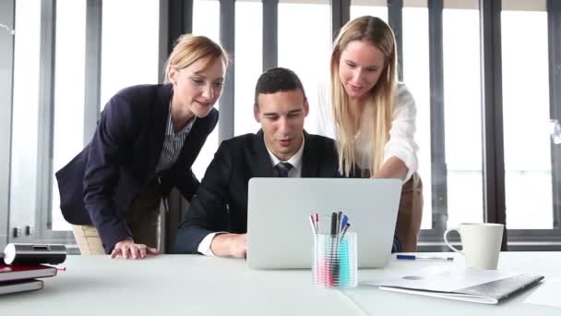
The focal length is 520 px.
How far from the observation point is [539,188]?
2920 mm

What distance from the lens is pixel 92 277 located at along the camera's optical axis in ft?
3.07

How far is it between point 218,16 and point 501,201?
179 centimetres

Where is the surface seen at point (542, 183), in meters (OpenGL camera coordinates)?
(1.46, -0.14, -2.92)

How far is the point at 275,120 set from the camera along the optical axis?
5.79 feet

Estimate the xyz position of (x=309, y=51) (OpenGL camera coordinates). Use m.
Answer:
(0.15, 0.56, -2.73)

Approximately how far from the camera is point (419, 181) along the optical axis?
2.18 m

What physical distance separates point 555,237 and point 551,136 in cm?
56

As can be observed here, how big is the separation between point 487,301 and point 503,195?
88.3 inches

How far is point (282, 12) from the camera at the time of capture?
2736 millimetres

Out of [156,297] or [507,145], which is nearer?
[156,297]

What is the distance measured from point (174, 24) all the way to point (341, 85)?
107cm

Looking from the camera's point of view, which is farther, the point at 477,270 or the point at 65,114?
the point at 65,114

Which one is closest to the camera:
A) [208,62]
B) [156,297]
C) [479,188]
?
[156,297]

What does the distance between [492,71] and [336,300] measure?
2.40 metres

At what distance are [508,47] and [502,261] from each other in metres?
2.02

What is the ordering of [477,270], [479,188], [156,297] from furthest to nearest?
1. [479,188]
2. [477,270]
3. [156,297]

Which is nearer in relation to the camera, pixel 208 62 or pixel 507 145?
pixel 208 62

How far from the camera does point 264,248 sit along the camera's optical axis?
1.02 meters

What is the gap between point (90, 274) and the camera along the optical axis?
0.97 metres

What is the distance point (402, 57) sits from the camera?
9.21 feet

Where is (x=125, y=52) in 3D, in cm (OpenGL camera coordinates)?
(-80, 54, -269)

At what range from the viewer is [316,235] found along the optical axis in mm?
901
